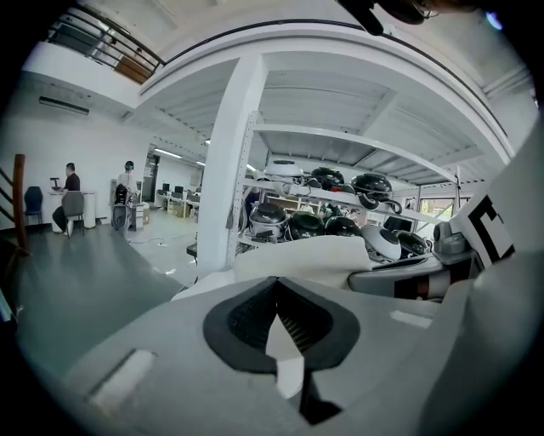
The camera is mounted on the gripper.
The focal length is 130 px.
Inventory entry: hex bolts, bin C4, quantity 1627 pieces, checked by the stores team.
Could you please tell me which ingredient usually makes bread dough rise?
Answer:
Yeast
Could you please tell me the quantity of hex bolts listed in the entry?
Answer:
The entry lists 1627 pieces of hex bolts.
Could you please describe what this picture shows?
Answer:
It is a wide-angle view of a bright indoor workspace, with shelves holding rounded black and white machines, a person seated at a desk on the left, and a pale surface with a dark gripper-like part in the foreground.
What distance is there between pixel x=174, y=116 and the white pillar at x=225, y=188 in millimeters?
Answer:
2974 millimeters
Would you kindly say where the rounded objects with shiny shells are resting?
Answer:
They are resting on the shelves of a rack.
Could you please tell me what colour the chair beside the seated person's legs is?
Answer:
Grey
